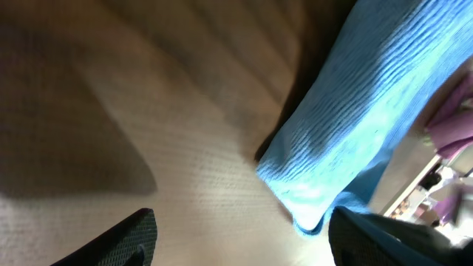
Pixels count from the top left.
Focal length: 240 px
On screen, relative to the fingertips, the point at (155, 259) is lower.
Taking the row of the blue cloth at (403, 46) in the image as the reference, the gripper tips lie below it.
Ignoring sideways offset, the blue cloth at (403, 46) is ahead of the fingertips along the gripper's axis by 0.033 metres.
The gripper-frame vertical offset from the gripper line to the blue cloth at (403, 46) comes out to 0.061 metres up.
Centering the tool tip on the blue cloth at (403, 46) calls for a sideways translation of 0.068 metres right.
